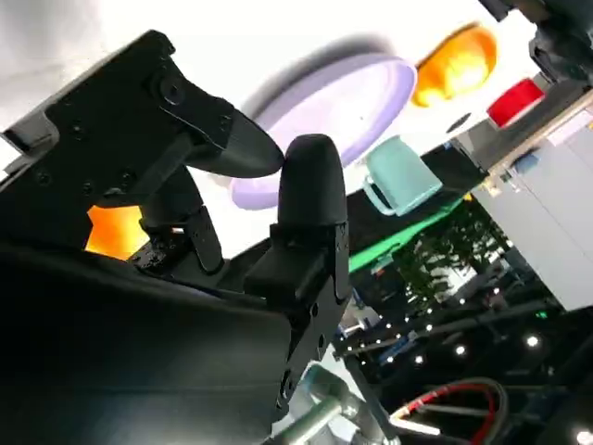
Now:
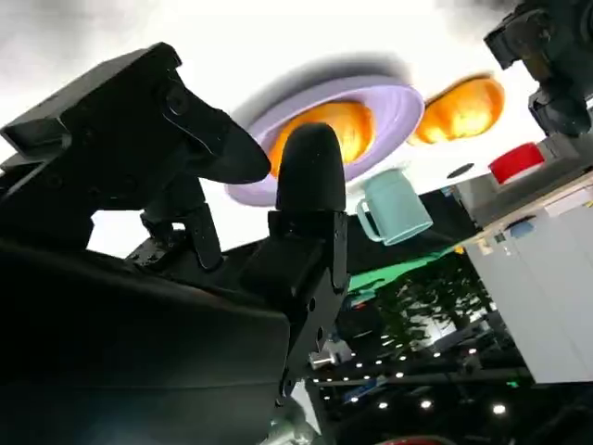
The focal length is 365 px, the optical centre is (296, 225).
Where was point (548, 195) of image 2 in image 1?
[549, 124]
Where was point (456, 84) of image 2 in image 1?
[444, 41]
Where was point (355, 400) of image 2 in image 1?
[391, 359]
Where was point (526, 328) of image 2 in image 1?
[547, 260]
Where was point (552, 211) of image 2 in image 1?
[555, 140]
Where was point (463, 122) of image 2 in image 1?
[459, 80]
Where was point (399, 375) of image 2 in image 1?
[429, 327]
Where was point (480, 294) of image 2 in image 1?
[495, 234]
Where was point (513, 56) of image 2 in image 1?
[507, 5]
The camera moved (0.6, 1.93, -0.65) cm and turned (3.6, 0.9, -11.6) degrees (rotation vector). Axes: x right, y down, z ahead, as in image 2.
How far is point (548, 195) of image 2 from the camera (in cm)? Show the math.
In image 1: (549, 124)
Lens distortion: small
Without the rotation = (549, 124) rotated by (-3.6, -0.9, 11.6) degrees = (550, 200)
Disparity in y = 200 − 195 = 5 px, too small to triangulate
Depth ≈ 166.7 cm
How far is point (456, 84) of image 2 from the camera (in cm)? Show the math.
In image 1: (444, 41)
Lens distortion: small
Without the rotation = (444, 41) rotated by (-3.6, -0.9, 11.6) degrees = (464, 101)
Disparity in y = 101 − 84 = 17 px
Pixels from centre = 101 − 225 = -124 px
Depth = (focal length × move down − pixels from centre × move ahead) / disparity = (365 × 1.93 − (-124) × (-0.65)) / 17 = (704.45 − 80.6) / 17 = 623.85 / 17 = 36.7 cm
